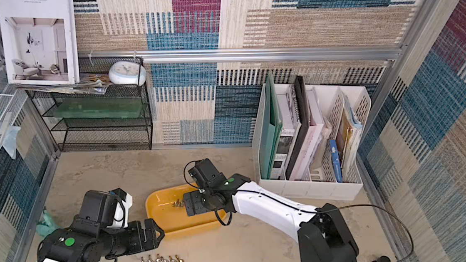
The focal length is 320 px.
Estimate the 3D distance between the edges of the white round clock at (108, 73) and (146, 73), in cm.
10.4
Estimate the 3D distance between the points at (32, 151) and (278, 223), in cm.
92.8
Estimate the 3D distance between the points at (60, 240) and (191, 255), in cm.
49.5
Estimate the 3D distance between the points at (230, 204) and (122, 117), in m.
0.453
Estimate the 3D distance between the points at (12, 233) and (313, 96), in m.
1.042
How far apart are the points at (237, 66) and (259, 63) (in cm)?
7.0
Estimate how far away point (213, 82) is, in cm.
106.4
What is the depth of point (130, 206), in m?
0.723
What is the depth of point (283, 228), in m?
0.599
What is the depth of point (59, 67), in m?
0.811
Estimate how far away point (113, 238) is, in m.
0.622
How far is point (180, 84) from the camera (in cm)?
106.4
